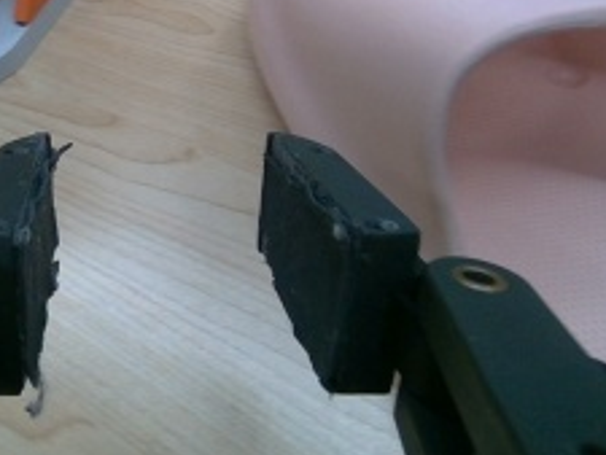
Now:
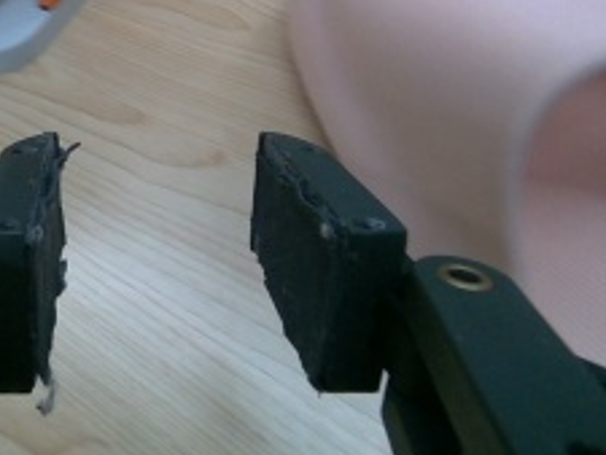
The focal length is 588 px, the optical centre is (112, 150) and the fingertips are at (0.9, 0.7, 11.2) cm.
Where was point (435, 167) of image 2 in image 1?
[378, 147]
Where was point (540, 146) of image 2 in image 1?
[462, 120]
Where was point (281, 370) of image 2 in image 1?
[258, 349]
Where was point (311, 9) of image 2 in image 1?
[265, 9]
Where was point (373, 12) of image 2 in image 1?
[318, 8]
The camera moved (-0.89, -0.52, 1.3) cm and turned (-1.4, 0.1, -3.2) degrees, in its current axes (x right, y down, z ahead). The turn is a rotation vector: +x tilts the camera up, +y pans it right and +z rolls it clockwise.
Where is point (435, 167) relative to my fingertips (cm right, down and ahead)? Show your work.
In image 1: (378, 147)
Lens distortion: small
With the camera's turn undone = (378, 147) rotated by (1.4, -0.1, 3.2) degrees = (377, 147)
Disparity in x = 377 - 435 = -58 px
Pixels from centre = 377 - 112 = 265 px
Depth = (focal length · move right - pixels from centre · move ahead) / disparity = (588 · (-0.89) - 265 · 1.3) / (-58) = (-523.32 - 344.5) / (-58) = -867.82 / (-58) = 15.0 cm
Right of the camera = (x - centre x) · depth / focal length = (435 - 112) · 15.0 / 588 = 8.2 cm
Down from the camera = (y - centre y) · depth / focal length = (167 - 150) · 15.0 / 588 = 0.4 cm
Offset = (right, down, depth) - fingertips = (8.2, 0.4, 15.0) - (0.9, 0.7, 11.2) = (7.3, -0.3, 3.8) cm
Between the fingers? no
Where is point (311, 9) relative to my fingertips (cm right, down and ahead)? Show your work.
In image 1: (265, 9)
Lens distortion: small
With the camera's turn undone = (265, 9) rotated by (1.4, -0.1, 3.2) degrees = (273, 3)
Disparity in x = 273 - 311 = -38 px
Pixels from centre = 273 - 112 = 161 px
Depth = (focal length · move right - pixels from centre · move ahead) / disparity = (588 · (-0.89) - 161 · 1.3) / (-38) = (-523.32 - 209.3) / (-38) = -732.62 / (-38) = 19.3 cm
Right of the camera = (x - centre x) · depth / focal length = (311 - 112) · 19.3 / 588 = 6.5 cm
Down from the camera = (y - centre y) · depth / focal length = (9 - 150) · 19.3 / 588 = -4.6 cm
Offset = (right, down, depth) - fingertips = (6.5, -4.6, 19.3) - (0.9, 0.7, 11.2) = (5.6, -5.3, 8.1) cm
Between the fingers? no
